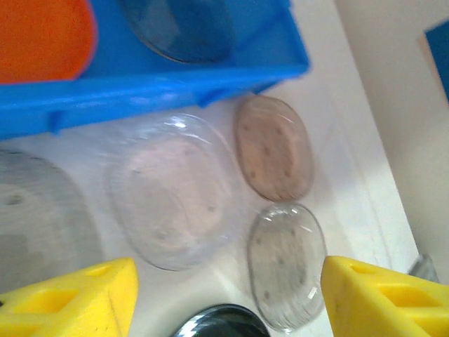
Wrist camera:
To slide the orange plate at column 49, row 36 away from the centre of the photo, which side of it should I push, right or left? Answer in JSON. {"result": "right"}
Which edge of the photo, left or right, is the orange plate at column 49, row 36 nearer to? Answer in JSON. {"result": "left"}
